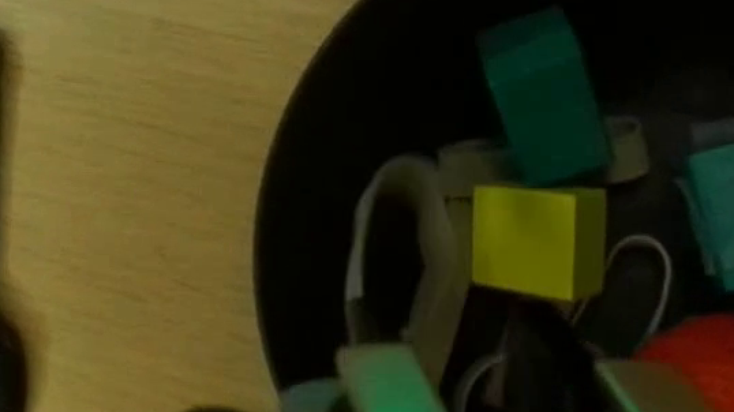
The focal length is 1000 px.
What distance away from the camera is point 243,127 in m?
0.322

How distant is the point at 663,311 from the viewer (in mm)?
276

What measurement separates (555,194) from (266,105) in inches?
4.08

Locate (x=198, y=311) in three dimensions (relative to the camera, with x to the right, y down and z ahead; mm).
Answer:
(-55, 34, 320)

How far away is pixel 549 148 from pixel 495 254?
1.29 inches

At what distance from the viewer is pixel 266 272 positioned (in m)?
0.243

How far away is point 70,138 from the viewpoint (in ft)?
1.108

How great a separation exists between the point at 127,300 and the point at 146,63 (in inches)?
3.16

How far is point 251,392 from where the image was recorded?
0.312 meters

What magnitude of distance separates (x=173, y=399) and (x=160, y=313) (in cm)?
2.8

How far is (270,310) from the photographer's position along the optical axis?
0.797ft

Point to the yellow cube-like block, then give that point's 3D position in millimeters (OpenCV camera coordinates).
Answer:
[539, 242], at (44, 10, 265)

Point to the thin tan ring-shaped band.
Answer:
(441, 263)

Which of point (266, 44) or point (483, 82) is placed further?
point (266, 44)

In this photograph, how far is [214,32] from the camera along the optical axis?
1.075 ft

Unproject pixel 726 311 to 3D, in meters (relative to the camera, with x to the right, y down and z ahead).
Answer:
(0.094, 0.028, 0.274)

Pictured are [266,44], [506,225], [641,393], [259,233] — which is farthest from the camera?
[266,44]

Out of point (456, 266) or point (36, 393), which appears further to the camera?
point (36, 393)

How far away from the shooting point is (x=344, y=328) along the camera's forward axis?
26.5 centimetres
